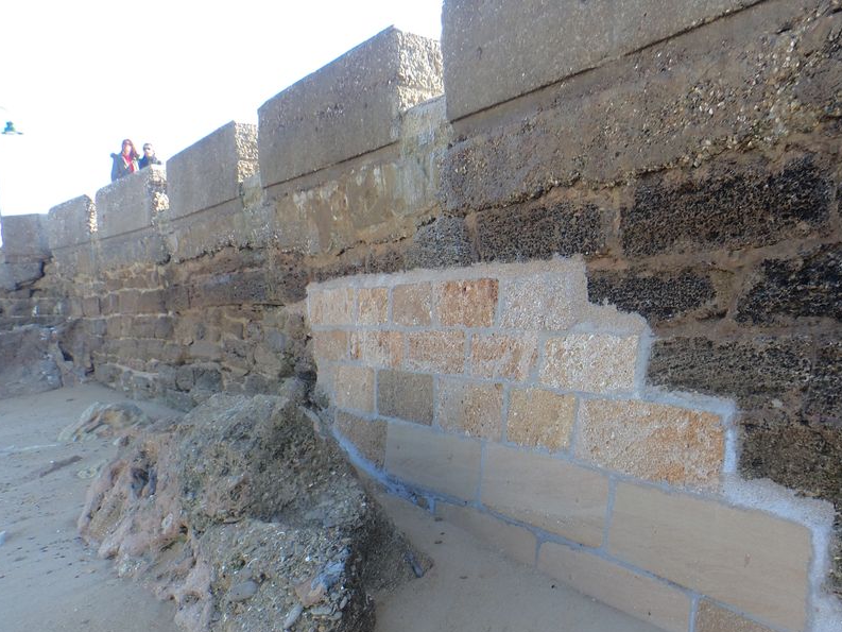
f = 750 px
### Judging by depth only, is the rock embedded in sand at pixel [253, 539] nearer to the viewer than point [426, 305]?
yep

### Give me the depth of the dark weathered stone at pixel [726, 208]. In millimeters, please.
1674 mm

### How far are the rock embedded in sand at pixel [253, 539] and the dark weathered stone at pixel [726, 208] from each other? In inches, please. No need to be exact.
54 in

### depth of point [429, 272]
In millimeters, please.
2532 mm

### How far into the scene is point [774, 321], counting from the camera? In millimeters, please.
1623 mm

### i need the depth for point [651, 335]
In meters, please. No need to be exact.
1.87 m

